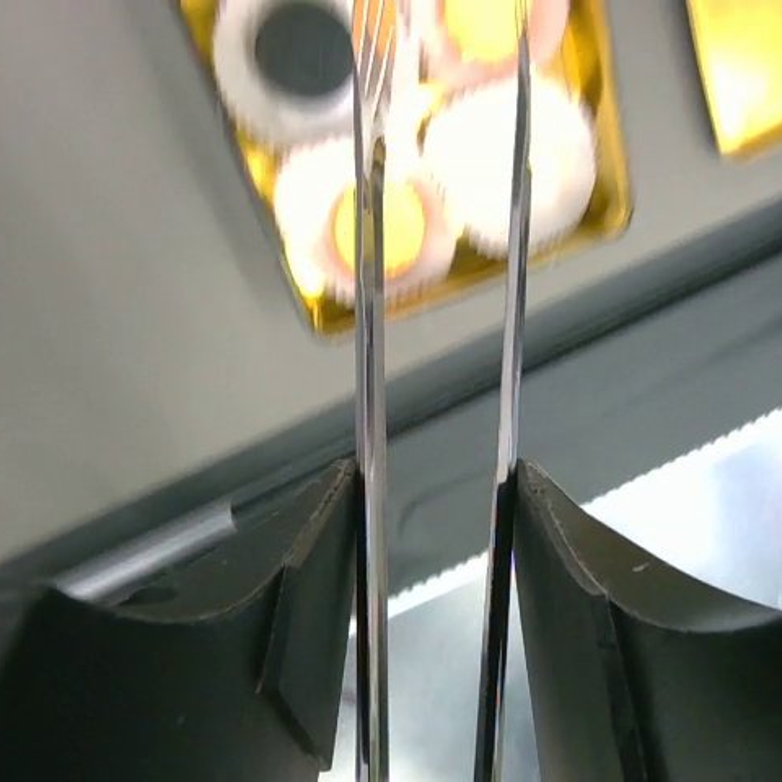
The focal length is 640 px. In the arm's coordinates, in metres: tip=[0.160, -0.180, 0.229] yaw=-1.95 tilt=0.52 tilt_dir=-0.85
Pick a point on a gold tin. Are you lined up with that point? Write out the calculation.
Gold tin: at (582, 64)
Spot straight below the gripper: (342, 281)
Offset right in the picture ≈ 0.123 m
Offset up in the picture ≈ 0.100 m
Picture right, in the arm's axes = (cos(yaw), sin(yaw)) = (cos(-1.95), sin(-1.95)) = (-0.370, -0.929)
Picture up, in the arm's axes = (-sin(yaw), cos(yaw)) = (0.929, -0.370)
Move = offset right × picture right + offset up × picture up = 0.123 × (-0.370, -0.929) + 0.100 × (0.929, -0.370) = (0.047, -0.151) m
New position = tip + move = (0.160, -0.180) + (0.047, -0.151) = (0.207, -0.331) m
Distance to move = √(0.047² + (-0.151)²) = 0.158 m
Lined up (within 0.02 m)? 0.158 ≥ 0.02, so no
